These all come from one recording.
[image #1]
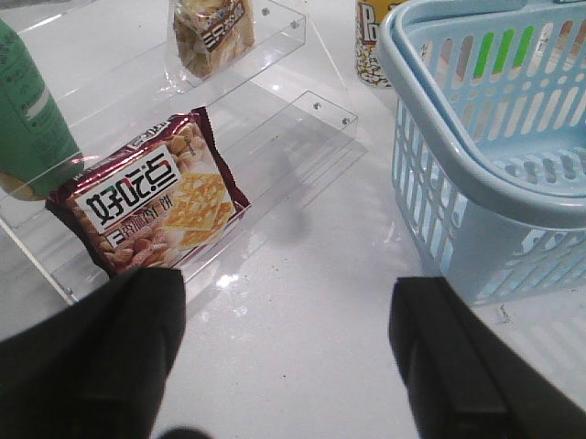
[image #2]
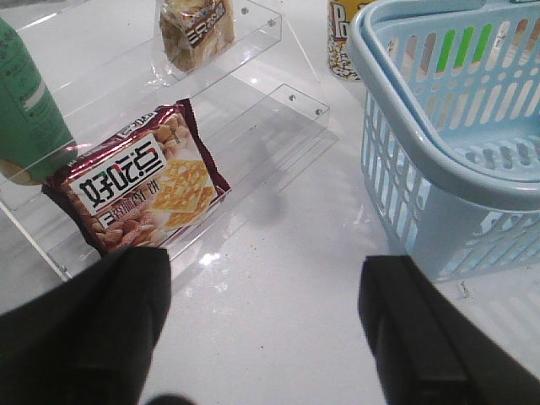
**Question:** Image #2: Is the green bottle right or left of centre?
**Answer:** left

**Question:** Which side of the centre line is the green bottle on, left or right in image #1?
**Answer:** left

